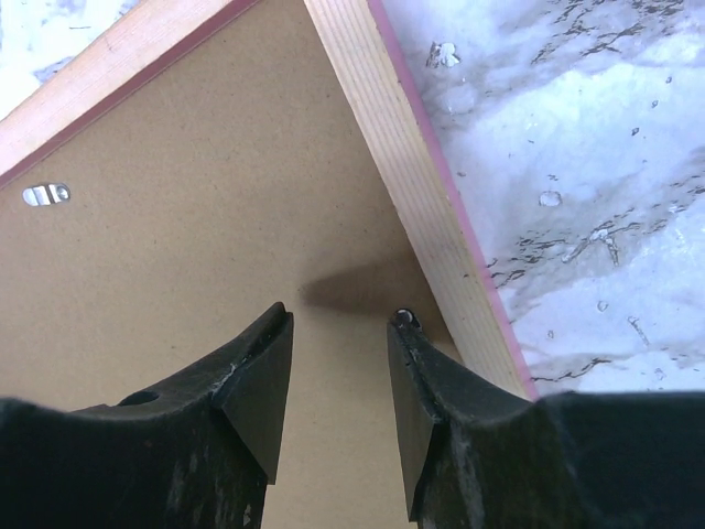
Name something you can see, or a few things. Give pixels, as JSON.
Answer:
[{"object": "hanger clip", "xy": [44, 195]}]

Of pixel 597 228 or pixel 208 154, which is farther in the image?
pixel 208 154

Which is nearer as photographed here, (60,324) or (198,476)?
(198,476)

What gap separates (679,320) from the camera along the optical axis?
13.3cm

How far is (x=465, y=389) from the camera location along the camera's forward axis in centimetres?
8.3

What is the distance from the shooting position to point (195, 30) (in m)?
0.129

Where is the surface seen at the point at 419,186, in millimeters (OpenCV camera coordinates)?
(18, -23, 124)

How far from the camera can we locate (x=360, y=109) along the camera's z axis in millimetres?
122

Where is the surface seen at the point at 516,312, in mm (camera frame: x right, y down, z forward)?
(55, 15, 148)

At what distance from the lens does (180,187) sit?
16.4 cm

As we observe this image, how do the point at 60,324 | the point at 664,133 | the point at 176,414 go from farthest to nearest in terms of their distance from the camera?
the point at 60,324, the point at 664,133, the point at 176,414

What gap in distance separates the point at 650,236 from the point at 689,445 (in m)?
0.115

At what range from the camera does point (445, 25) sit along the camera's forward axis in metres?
0.121

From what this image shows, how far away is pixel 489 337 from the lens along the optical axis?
5.29 inches

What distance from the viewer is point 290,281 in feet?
0.541

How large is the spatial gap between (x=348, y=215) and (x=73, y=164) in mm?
121

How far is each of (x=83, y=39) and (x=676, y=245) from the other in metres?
0.208

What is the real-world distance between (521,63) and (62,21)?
0.160m
